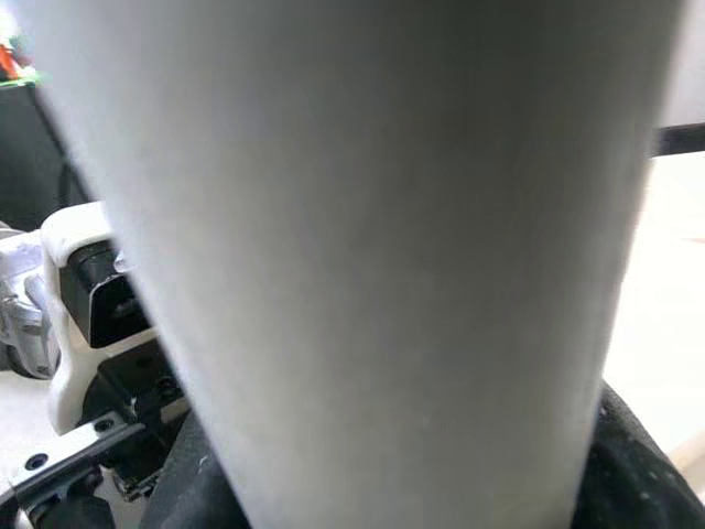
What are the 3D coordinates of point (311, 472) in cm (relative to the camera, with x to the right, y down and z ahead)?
(-0.6, 2.8, 6.0)

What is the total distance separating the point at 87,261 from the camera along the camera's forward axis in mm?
132

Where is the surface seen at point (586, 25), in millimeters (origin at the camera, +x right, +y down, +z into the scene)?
(20, -20, 38)

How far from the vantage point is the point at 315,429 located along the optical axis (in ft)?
0.183

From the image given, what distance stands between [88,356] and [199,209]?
132 mm

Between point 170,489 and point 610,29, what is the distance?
0.074 meters

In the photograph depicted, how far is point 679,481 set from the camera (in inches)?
2.41

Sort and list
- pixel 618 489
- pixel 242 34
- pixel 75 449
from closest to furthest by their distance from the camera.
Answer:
pixel 242 34 → pixel 618 489 → pixel 75 449

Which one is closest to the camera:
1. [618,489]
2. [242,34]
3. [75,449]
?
[242,34]

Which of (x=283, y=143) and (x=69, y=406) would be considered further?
(x=69, y=406)

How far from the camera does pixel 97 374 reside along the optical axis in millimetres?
153

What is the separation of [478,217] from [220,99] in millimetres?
26

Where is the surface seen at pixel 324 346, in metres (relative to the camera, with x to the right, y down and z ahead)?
(-0.003, 0.009, 0.049)

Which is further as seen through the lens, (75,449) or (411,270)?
(75,449)

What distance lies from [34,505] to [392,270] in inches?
5.49

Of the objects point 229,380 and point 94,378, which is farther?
point 94,378

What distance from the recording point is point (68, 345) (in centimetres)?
14.9

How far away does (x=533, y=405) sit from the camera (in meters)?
0.055

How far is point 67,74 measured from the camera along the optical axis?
4.5 centimetres

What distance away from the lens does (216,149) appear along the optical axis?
0.138 feet

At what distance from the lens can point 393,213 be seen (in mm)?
43

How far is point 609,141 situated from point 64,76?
0.055 metres

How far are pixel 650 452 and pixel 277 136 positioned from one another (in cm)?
6.7
